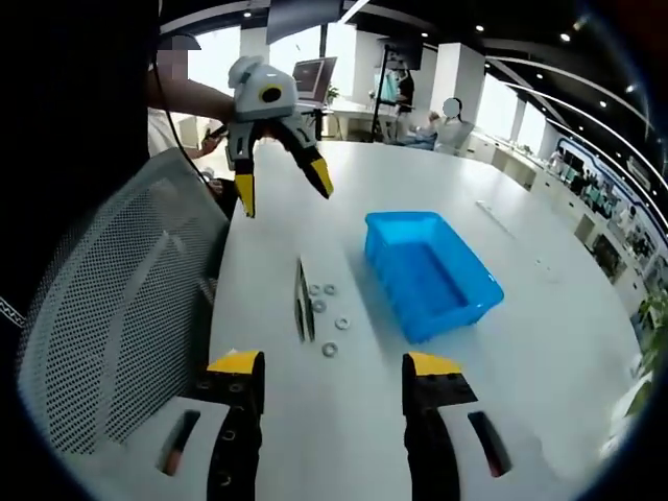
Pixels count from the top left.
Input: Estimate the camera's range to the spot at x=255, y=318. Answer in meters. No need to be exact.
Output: 0.2 meters
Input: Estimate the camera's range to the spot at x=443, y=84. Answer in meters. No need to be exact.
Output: 2.8 meters
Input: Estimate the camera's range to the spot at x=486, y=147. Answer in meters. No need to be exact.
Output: 2.3 meters
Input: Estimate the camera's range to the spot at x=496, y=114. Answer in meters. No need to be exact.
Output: 2.9 meters
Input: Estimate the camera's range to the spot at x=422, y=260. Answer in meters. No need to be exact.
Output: 0.3 meters
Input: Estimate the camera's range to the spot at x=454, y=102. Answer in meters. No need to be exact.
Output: 1.6 meters
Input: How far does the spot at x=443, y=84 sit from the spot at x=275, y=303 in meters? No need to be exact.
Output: 4.6 meters
